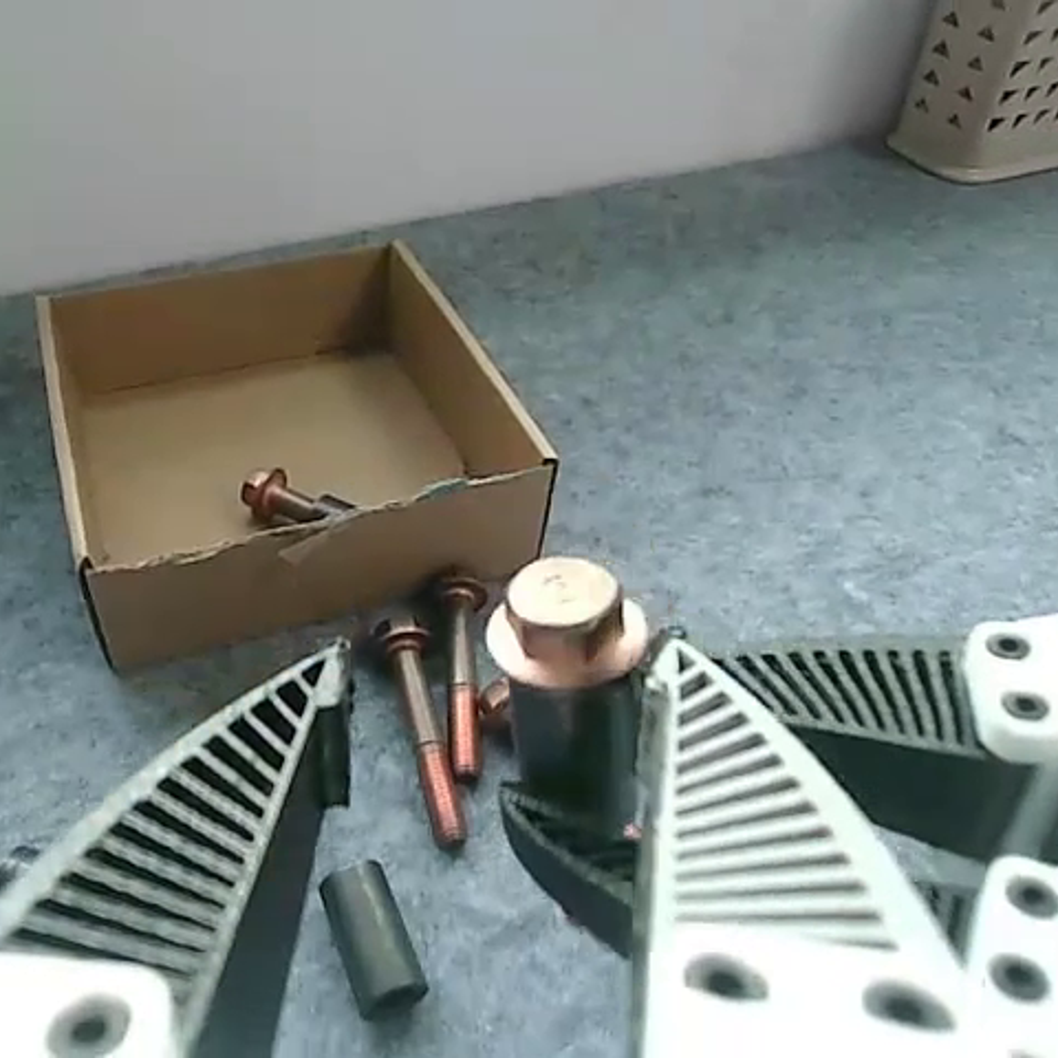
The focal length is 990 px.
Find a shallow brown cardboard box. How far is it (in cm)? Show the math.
Location: (320, 563)
Edges: (62, 486), (523, 410)
Span in the image = sqrt((523 - 62)**2 + (486 - 410)**2) = 467 px
Actual span ~ 15.2 cm
Distance = focal length * actual span / span in the image = 990 * 15.2 / 467 = 32.2 cm
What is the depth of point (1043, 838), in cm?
12.7
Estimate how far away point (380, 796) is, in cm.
29.1
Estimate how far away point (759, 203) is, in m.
0.560
